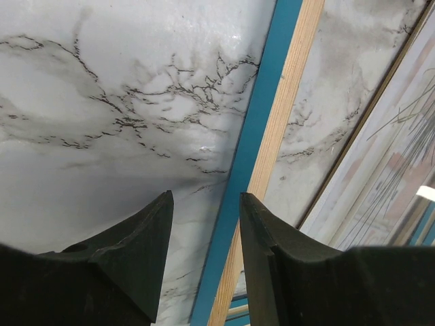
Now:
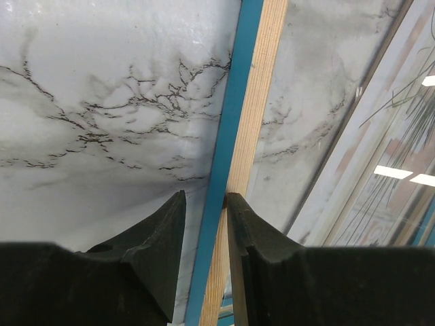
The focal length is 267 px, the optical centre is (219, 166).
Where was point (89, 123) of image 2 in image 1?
[127, 107]
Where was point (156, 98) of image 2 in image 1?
[192, 89]
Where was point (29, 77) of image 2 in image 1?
[78, 56]
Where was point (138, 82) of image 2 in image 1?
[178, 71]
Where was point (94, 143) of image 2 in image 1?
[129, 128]
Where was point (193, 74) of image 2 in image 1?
[229, 69]
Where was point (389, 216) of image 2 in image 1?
[385, 226]
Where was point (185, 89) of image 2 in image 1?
[219, 83]
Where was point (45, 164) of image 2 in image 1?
[80, 145]
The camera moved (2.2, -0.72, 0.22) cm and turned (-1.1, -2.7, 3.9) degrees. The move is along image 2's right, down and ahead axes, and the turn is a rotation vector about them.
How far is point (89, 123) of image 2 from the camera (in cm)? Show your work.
Match in image 1: (127, 107)
Lens distortion: small
Corrected for the turn = (127, 107) rotated by (1.1, 2.7, -3.9) degrees = (137, 108)
Parallax in x = 137 − 89 = 48 px
Pixels from centre = 137 − 219 = -82 px
Depth = (focal length × move right − pixels from centre × move ahead) ÷ parallax = (267 × 2.2 − (-82) × 0.22) ÷ 48 = (587.4 − (-18.04)) ÷ 48 = 605.44 ÷ 48 = 12.6 cm
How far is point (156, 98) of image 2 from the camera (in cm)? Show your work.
Match in image 1: (192, 89)
Lens distortion: small
Corrected for the turn = (192, 89) rotated by (1.1, 2.7, -3.9) degrees = (199, 85)
Parallax in x = 199 − 156 = 43 px
Pixels from centre = 199 − 219 = -20 px
Depth = (focal length × move right − pixels from centre × move ahead) ÷ parallax = (267 × 2.2 − (-20) × 0.22) ÷ 43 = (587.4 − (-4.4)) ÷ 43 = 591.8 ÷ 43 = 13.8 cm
